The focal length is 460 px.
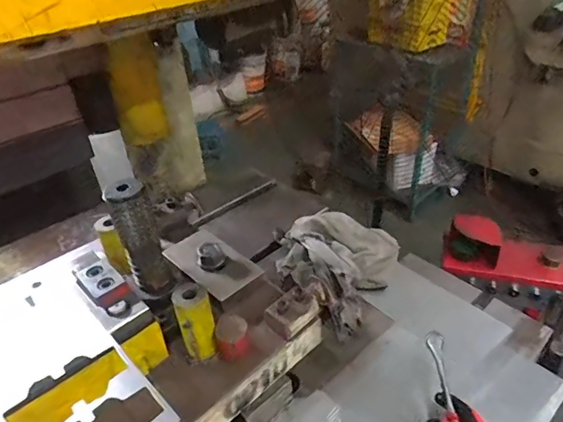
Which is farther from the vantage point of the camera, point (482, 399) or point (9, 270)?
point (9, 270)

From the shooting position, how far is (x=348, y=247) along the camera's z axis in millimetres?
884

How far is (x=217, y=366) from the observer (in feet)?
1.91

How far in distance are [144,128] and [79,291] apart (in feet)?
0.89

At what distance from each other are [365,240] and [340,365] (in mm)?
273

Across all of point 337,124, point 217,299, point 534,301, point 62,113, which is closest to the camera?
point 62,113

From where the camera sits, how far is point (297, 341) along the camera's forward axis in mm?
606

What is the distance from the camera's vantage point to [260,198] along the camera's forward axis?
1002mm

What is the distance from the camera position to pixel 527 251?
1.21 meters

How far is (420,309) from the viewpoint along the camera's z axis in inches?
30.87

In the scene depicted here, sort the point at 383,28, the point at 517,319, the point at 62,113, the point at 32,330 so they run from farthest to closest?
1. the point at 383,28
2. the point at 517,319
3. the point at 32,330
4. the point at 62,113

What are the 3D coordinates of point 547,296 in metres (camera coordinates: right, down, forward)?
(0.721, 0.231, 1.185)

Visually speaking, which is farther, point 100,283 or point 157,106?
point 100,283

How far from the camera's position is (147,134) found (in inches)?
15.65

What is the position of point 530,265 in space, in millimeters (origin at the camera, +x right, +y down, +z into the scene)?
(678, 148, 1195)

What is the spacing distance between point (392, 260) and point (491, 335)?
220 mm

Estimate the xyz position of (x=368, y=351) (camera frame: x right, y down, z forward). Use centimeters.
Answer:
(13.9, 22.4, 72.3)

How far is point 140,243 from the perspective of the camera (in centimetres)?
56.4

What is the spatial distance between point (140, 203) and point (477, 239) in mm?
935

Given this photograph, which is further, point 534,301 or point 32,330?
point 534,301

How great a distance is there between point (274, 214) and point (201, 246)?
0.33 m

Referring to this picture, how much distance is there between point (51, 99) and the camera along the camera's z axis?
38.2cm

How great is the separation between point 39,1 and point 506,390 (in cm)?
74.2
